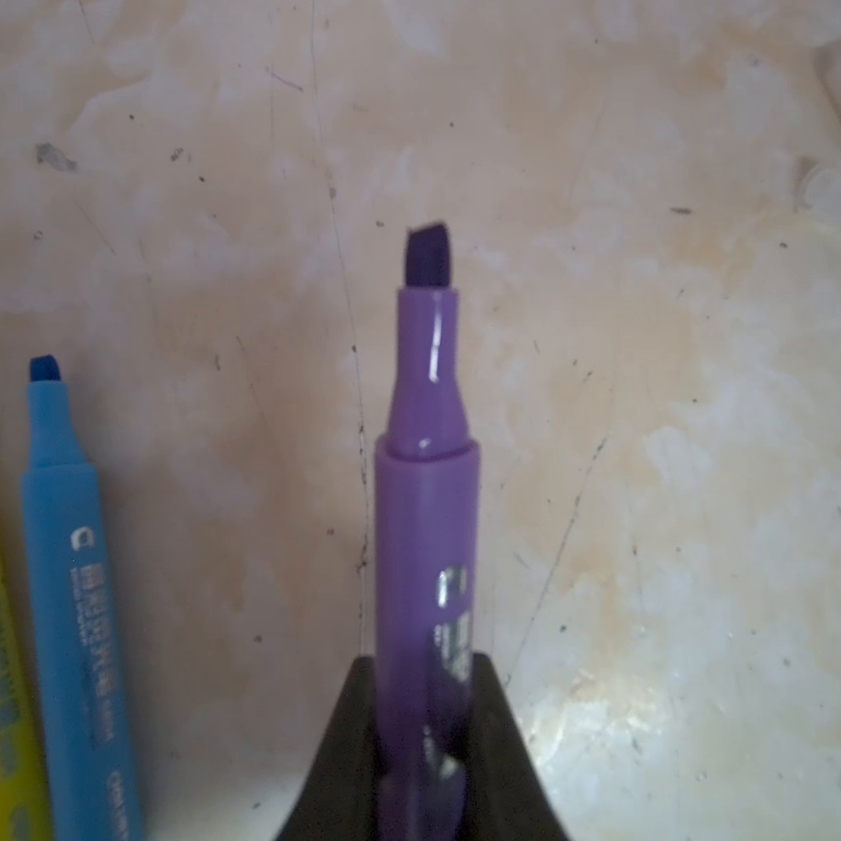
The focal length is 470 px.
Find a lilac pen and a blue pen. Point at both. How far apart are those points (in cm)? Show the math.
Lilac pen: at (417, 605), depth: about 6.3 cm
Blue pen: at (90, 755), depth: about 10.2 cm
Gap in the image plane: about 8.4 cm
Depth gap = 10.2 - 6.3 = 3.9 cm
Distance = sqrt(gap in the image plane^2 + depth gap^2) = sqrt(8.4^2 + 3.9^2) = 9.3 cm
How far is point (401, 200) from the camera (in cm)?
13.6
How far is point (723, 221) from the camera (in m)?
0.146
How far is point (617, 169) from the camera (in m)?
0.144
